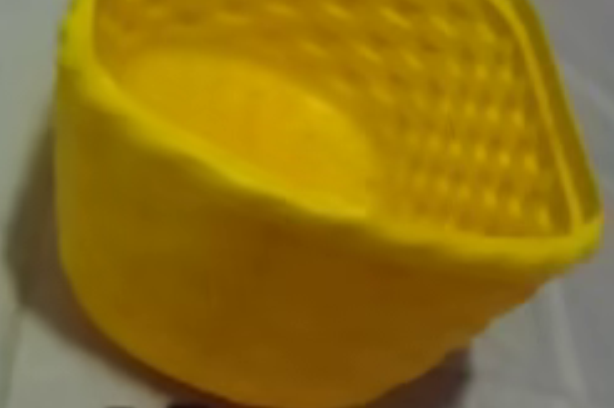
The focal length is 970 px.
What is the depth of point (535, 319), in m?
0.41
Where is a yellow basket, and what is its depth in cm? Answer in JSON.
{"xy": [396, 242], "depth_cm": 25.0}
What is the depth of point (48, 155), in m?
0.38
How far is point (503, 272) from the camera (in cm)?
26.2
